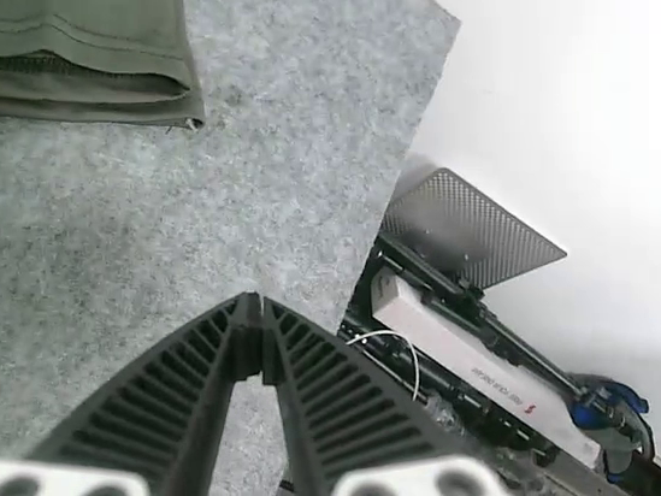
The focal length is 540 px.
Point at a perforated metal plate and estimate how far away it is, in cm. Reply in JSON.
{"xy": [444, 218], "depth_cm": 69.7}
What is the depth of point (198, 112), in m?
0.23
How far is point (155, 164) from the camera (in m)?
0.22
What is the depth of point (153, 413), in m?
0.09
